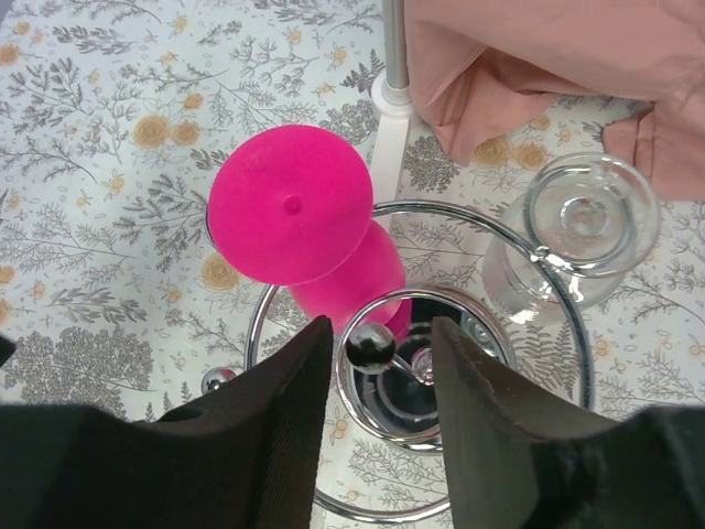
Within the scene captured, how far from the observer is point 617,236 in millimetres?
192

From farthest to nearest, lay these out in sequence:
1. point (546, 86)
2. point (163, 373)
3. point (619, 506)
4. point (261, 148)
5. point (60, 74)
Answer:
point (60, 74), point (163, 373), point (546, 86), point (261, 148), point (619, 506)

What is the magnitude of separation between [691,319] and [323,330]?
1.325 feet

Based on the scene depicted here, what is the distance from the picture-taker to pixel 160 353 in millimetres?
462

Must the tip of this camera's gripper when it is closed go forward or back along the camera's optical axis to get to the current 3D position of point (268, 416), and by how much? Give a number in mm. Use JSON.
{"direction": "back", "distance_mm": 73}

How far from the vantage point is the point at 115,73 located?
1.821 ft

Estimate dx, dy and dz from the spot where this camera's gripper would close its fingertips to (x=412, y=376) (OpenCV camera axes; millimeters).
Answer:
(43, 76, 257)

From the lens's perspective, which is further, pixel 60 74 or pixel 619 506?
pixel 60 74

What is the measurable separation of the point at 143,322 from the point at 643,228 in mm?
435

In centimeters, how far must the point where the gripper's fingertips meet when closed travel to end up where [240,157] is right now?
11.9

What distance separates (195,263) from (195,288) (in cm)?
2.5

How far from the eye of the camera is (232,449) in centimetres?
5.4

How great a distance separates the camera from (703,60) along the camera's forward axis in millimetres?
322

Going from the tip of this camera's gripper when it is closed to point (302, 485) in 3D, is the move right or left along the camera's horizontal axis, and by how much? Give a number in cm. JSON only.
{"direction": "left", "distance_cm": 1.9}

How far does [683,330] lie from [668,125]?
0.589ft

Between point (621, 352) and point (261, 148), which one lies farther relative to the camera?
point (621, 352)

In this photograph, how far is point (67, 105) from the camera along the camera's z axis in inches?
21.79

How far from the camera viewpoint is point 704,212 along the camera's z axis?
1.360 feet

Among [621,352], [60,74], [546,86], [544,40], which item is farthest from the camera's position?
[60,74]

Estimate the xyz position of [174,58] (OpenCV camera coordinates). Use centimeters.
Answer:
(-19.9, -23.0, 54.8)

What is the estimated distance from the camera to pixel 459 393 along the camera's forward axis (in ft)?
0.301

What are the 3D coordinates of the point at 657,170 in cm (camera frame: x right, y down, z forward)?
(27.4, -8.5, 40.9)

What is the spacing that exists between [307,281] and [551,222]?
0.350ft

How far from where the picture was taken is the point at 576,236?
0.196 meters

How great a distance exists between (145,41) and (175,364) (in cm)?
37.0

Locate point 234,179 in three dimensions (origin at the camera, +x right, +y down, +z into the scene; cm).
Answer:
(-5.4, -3.9, 22.2)

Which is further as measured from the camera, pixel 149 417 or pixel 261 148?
pixel 149 417
